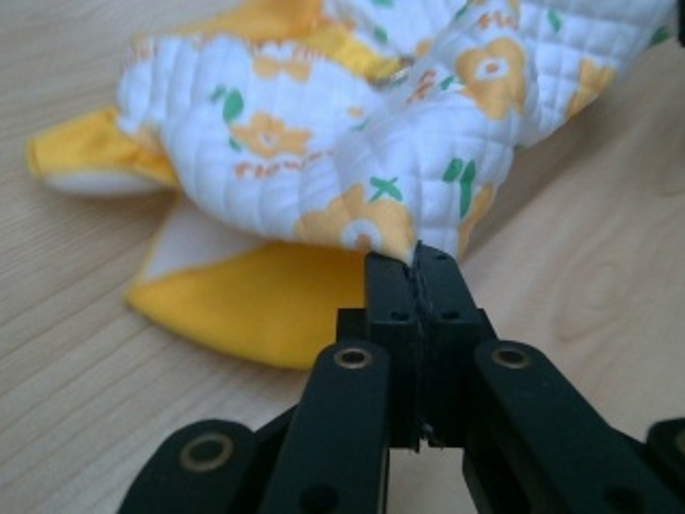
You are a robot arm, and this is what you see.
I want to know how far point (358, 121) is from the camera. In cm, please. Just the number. 15.8
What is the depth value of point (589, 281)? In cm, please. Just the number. 17.3
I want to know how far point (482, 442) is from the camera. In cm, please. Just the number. 7.2
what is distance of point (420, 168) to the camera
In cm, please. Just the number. 11.2
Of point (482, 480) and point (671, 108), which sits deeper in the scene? point (671, 108)
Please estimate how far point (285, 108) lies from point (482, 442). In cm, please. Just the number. 12.7
